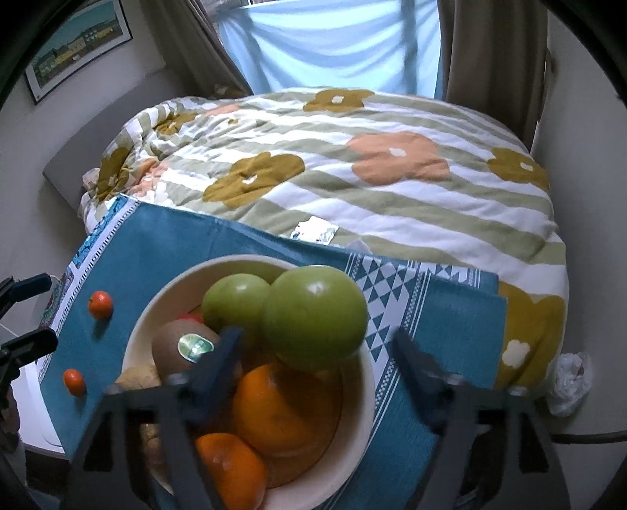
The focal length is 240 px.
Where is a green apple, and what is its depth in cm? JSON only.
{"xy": [314, 323], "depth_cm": 8.6}
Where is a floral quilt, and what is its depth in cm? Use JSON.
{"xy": [414, 177], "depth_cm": 51.2}
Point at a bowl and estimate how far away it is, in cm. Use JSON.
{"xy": [183, 293], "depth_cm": 18.5}
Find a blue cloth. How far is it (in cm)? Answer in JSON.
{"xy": [144, 245], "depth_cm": 27.1}
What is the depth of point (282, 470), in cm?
11.6
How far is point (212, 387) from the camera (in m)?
0.066
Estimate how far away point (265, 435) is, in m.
0.099
